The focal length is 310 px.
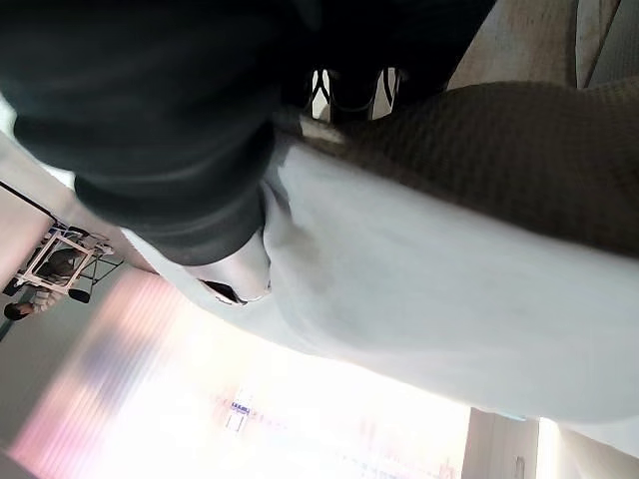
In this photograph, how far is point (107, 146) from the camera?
73mm

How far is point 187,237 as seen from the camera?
10.7 centimetres

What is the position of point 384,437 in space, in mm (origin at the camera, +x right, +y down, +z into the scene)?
(414, 950, 1637)

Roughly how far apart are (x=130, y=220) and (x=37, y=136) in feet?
0.096

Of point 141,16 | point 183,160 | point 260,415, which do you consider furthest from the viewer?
point 260,415

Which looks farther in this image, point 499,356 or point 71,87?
point 499,356

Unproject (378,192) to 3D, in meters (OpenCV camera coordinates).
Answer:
(0.023, -0.019, 0.097)

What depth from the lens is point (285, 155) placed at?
0.101 metres

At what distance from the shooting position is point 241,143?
8.7cm

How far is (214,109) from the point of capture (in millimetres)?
74

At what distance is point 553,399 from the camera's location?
13.1cm

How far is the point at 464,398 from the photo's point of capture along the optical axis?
152 millimetres

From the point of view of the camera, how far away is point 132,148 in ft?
0.243

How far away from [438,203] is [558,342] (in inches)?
2.69

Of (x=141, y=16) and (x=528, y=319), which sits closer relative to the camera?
(x=141, y=16)

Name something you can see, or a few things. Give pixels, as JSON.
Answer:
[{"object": "sheet", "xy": [449, 308]}]

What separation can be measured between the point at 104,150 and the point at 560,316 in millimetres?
141

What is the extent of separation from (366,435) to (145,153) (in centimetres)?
189.1
